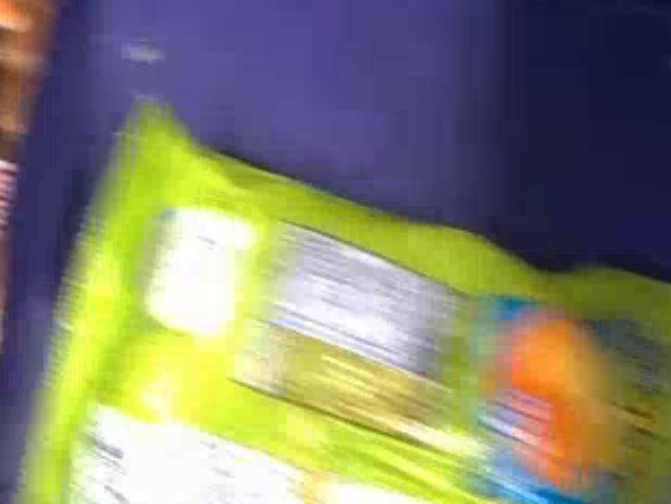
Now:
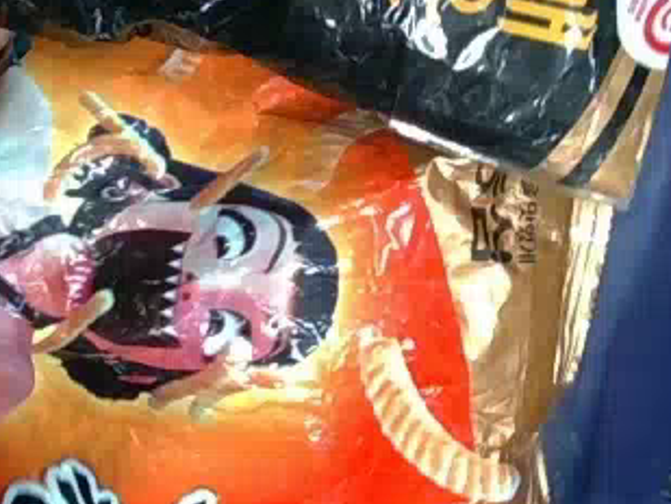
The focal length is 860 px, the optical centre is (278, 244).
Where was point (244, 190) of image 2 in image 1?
out of view
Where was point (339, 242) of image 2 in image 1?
out of view
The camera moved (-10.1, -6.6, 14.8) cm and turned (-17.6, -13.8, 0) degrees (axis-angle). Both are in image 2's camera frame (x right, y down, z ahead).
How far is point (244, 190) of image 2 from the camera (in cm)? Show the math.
In image 1: out of view, so can't triangulate
Depth ≈ 17.1 cm
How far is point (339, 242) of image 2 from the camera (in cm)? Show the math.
In image 1: out of view, so can't triangulate
Depth ≈ 17.1 cm
